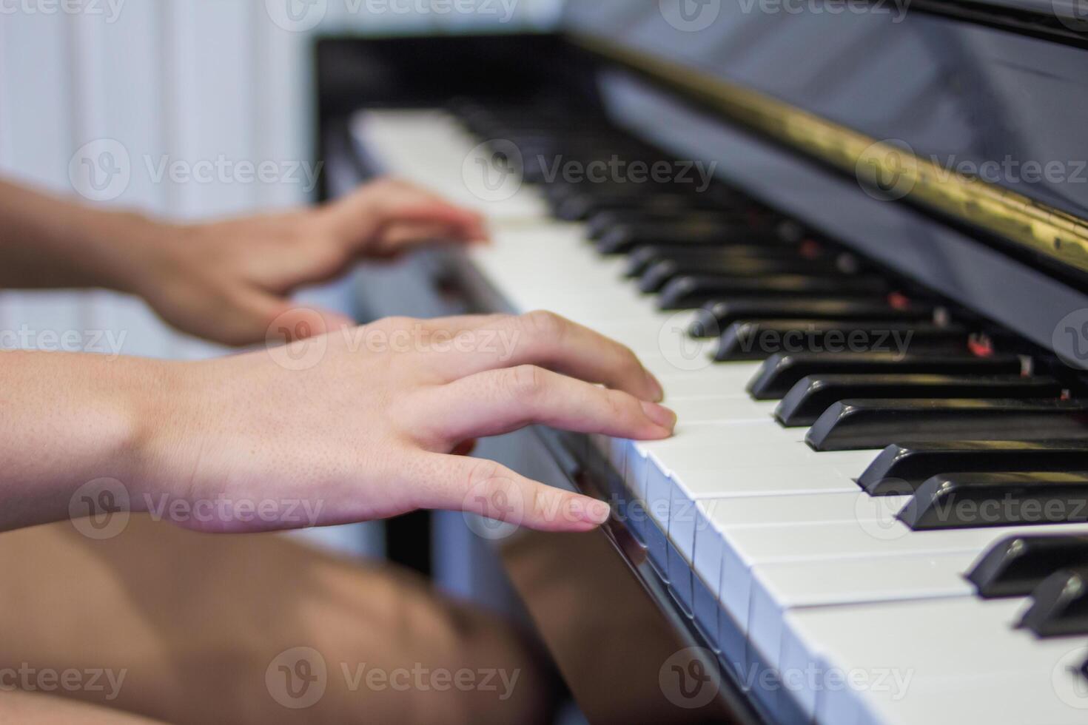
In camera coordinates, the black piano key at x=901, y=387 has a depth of 19.2 inches.
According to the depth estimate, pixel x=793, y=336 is 21.4 inches from the camera.
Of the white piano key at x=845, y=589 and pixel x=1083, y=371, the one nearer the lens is the white piano key at x=845, y=589.
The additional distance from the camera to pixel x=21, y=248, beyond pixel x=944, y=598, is 11.9 inches.
